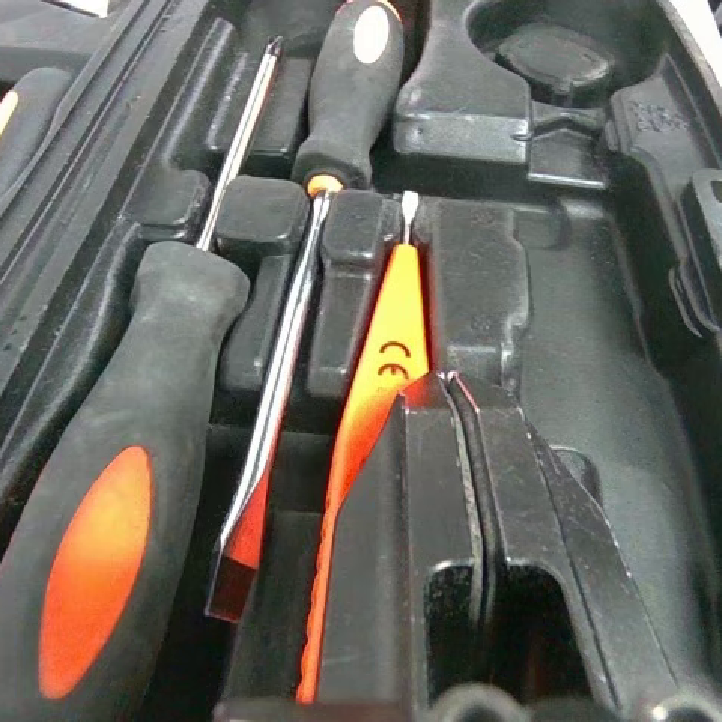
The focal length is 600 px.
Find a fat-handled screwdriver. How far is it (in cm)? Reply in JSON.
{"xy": [69, 632], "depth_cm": 7.6}
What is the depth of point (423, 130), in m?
0.15
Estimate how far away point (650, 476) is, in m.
0.11
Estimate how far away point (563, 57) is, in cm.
17.8
